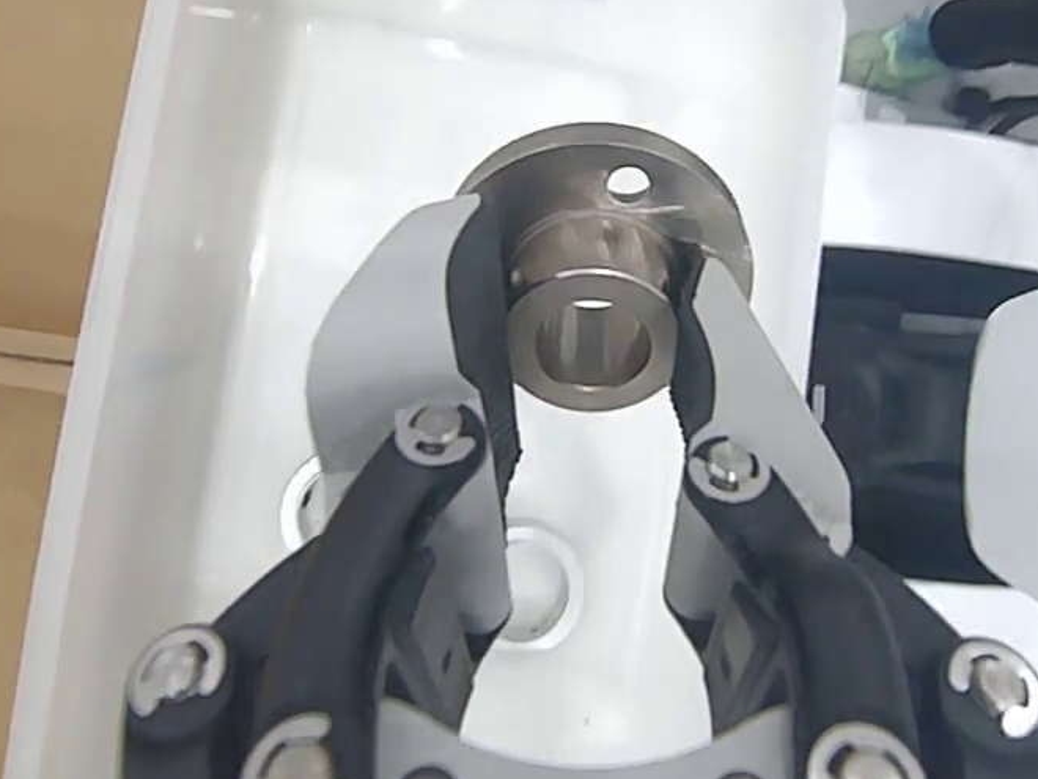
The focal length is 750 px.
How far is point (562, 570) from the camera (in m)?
0.291
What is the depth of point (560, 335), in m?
0.124
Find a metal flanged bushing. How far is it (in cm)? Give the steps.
Pixel: (604, 216)
Edge pixels: (580, 125), (653, 392)
Span in pixels = √((653 - 580)² + (392 - 125)²) = 277 px
True span ≈ 4.7 cm
Depth = focal length · true span / span in pixels = 750 · 4.7 / 277 = 12.7 cm
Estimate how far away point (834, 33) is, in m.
0.232
